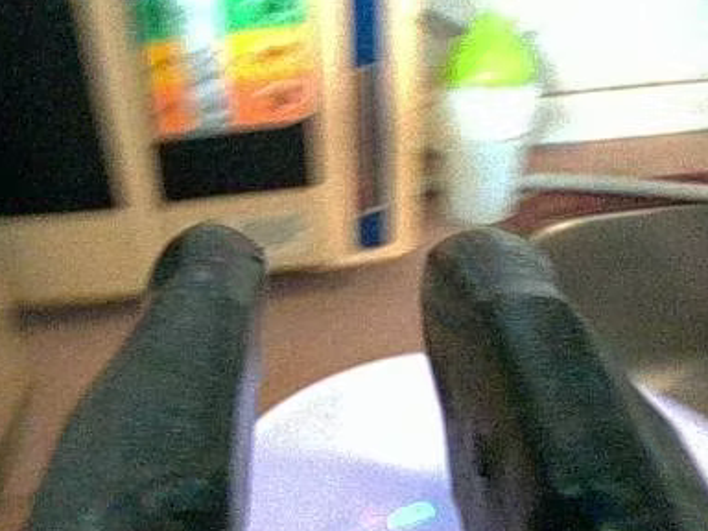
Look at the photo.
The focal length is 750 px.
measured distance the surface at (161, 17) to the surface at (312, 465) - 0.175 metres
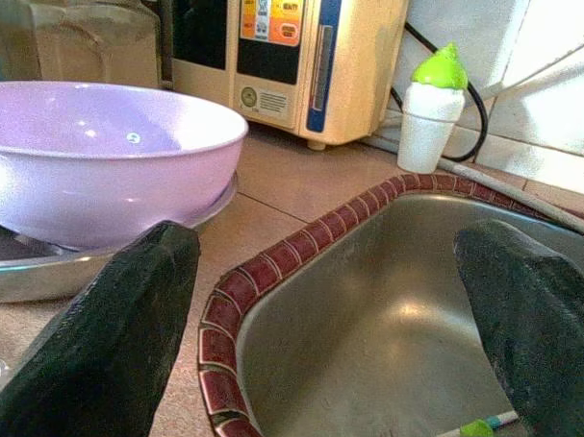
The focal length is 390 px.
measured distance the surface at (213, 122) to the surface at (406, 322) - 0.258 metres
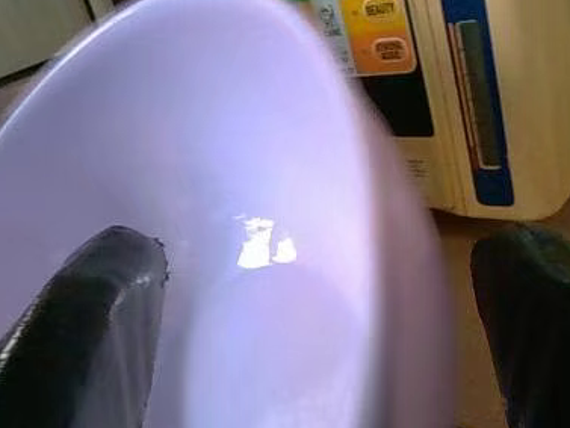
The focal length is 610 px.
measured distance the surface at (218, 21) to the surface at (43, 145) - 0.071 metres
